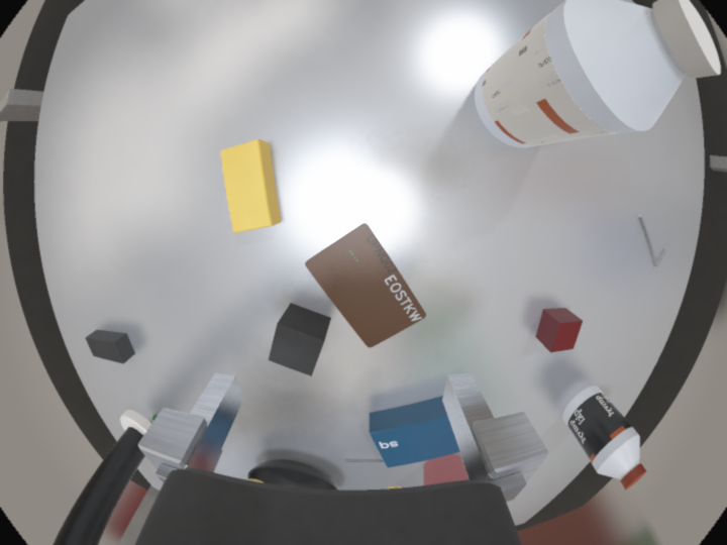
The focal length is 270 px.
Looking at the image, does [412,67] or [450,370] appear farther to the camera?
[450,370]

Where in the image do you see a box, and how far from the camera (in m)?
(413, 433), 0.209 m

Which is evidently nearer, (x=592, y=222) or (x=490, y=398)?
(x=592, y=222)

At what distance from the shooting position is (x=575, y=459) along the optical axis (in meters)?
0.289

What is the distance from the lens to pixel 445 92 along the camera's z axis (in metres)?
0.151

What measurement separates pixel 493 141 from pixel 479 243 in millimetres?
76

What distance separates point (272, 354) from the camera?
0.177m

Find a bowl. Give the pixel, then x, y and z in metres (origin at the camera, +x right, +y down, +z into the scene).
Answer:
[291, 475], at (-0.096, 0.271, 0.277)

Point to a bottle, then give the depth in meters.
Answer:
(572, 93), 0.069 meters

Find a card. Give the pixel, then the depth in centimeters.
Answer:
(366, 286), 19.4 centimeters

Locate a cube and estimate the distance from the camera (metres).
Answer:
(299, 338), 0.172 metres

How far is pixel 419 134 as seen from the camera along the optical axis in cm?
16.1

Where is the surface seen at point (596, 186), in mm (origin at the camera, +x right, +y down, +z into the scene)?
(202, -75, 163)

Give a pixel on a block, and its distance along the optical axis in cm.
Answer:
[250, 186], 15.5 cm

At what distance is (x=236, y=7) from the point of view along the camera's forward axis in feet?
0.410

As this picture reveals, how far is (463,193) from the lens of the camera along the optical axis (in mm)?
173

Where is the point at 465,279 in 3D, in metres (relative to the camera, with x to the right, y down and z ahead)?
(0.077, 0.005, 0.192)

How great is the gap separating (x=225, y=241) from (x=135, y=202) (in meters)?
0.110

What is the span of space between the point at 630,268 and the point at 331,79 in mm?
331

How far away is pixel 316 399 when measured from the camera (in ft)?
0.760

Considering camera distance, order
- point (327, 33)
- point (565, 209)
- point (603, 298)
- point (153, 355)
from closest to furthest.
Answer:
point (327, 33), point (565, 209), point (603, 298), point (153, 355)

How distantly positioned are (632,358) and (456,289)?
1.031 feet

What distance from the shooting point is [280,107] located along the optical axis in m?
0.157
